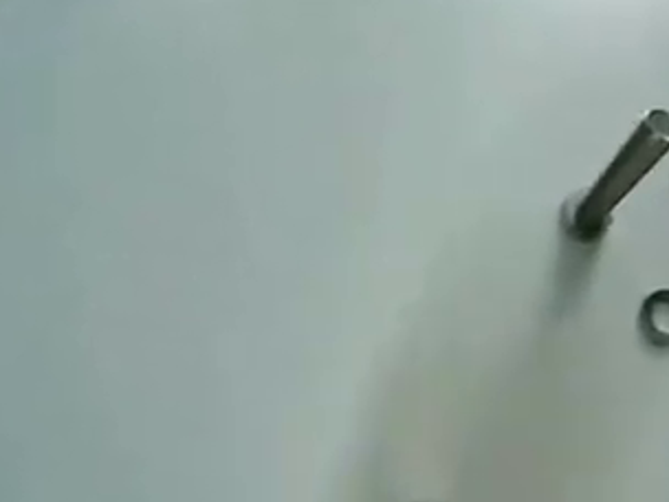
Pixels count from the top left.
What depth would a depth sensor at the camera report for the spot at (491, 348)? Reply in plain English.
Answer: The spot at (491, 348) is at a depth of 0.132 metres.
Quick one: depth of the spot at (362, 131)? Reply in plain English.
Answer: The estimated depth of the spot at (362, 131) from the camera is 0.162 metres.
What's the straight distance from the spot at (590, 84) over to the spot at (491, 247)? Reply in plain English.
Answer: The distance from the spot at (590, 84) to the spot at (491, 247) is 0.081 metres.
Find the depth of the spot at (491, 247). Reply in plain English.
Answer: The distance between the lens and the spot at (491, 247) is 0.141 metres.
